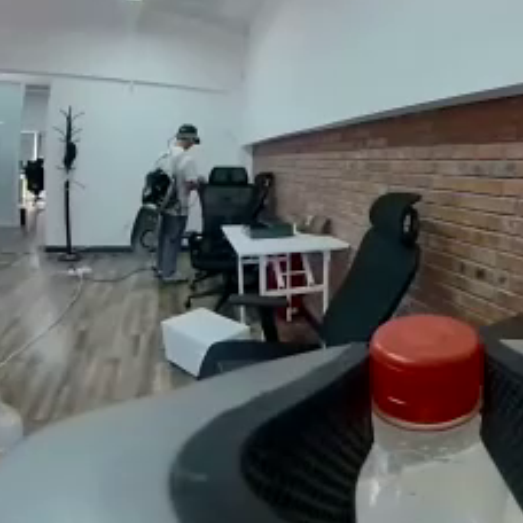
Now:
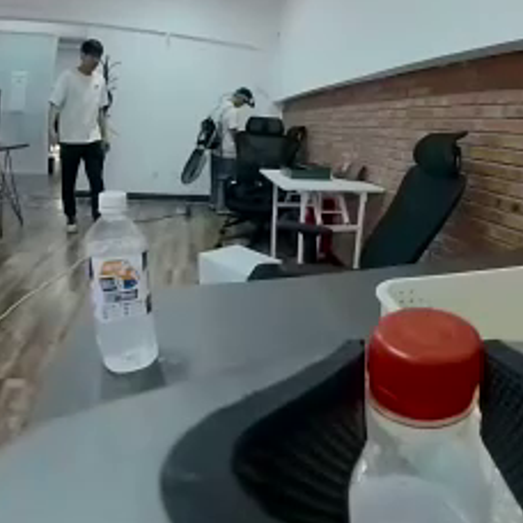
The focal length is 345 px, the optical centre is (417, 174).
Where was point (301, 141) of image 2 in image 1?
[269, 188]
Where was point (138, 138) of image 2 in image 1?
[104, 190]
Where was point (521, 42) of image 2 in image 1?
[473, 95]
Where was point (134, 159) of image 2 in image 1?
[101, 212]
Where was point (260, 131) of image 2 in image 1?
[224, 181]
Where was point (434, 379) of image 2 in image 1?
on the gripper
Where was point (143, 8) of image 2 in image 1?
[105, 56]
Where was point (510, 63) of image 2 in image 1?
[465, 114]
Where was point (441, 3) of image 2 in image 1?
[390, 51]
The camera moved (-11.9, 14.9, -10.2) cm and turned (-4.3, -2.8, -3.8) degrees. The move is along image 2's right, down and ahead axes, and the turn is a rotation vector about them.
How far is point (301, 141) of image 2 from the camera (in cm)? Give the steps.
In image 1: (269, 188)
Lens distortion: too large to triangulate
Depth: about 351.7 cm
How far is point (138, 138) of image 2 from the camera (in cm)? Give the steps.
In image 1: (104, 190)
Lens distortion: too large to triangulate
Depth: about 362.6 cm
